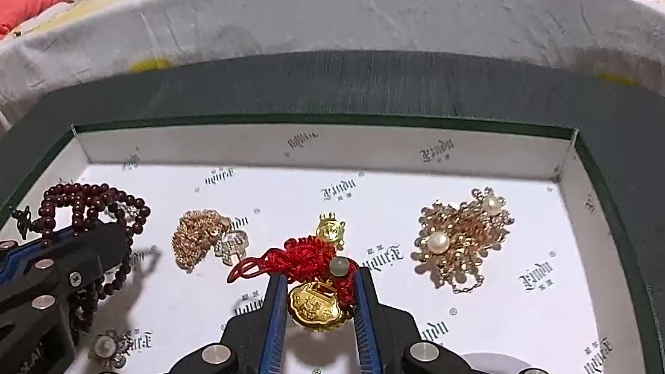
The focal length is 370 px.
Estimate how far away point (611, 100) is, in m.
0.26
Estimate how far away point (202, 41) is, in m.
0.40
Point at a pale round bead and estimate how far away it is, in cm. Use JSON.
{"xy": [437, 243], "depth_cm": 14.7}
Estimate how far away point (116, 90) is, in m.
0.39
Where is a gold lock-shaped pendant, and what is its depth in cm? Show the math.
Location: (313, 303)
Opposite edges: (304, 283), (324, 331)
Size in the image = sqrt((324 - 304)^2 + (331 - 283)^2) = 52 px
Physical size ≈ 1.8 cm
Distance = focal length * physical size / size in the image = 370 * 1.8 / 52 = 12.8 cm
